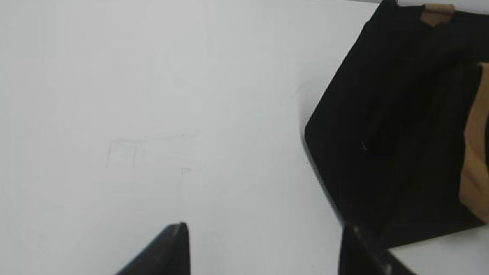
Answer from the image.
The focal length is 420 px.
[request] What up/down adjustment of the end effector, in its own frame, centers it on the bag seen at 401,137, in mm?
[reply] It's 43 millimetres down.
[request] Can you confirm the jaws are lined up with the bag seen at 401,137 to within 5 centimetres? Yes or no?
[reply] No
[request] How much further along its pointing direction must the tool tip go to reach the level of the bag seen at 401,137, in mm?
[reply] Still 218 millimetres.
